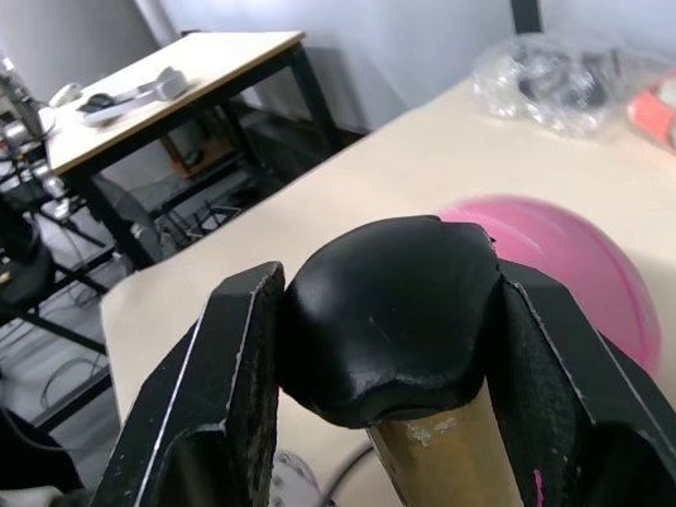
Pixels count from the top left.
Prompt: please estimate depth for the spot at pixel column 300, row 393
Response: 8.4 cm.

Prompt: What's the depth of the spot at pixel column 126, row 367 in this frame?
Response: 58.7 cm.

Prompt: Does the camera see the spot at pixel column 623, row 97 at a greater distance than the spot at pixel column 241, row 498? Return a boolean.
Response: True

Prompt: camera distance: the spot at pixel column 446, row 320 less than the spot at pixel column 670, row 79? Return a boolean.
Response: True

Prompt: Tell me the distance from the viewpoint to the spot at pixel column 519, row 468.
Response: 7.5 cm.

